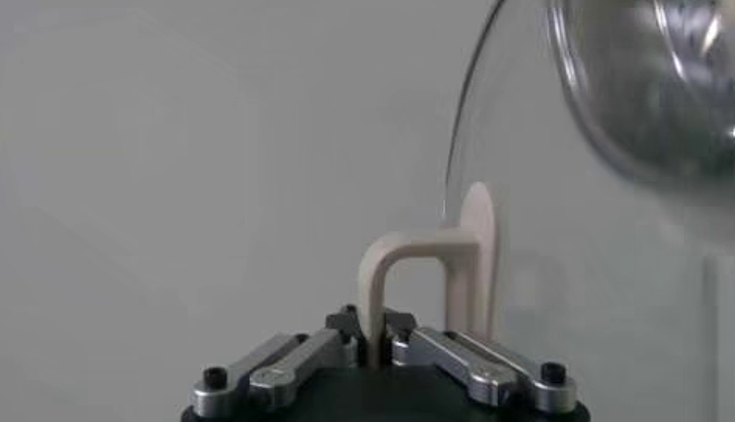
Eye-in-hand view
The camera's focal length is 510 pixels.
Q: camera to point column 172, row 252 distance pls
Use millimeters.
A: 562 mm, roughly.
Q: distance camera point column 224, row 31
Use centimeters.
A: Somewhere near 52.2 cm.
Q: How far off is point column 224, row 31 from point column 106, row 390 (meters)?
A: approx 0.435 m
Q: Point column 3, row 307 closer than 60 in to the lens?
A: yes
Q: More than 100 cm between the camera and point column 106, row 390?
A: no
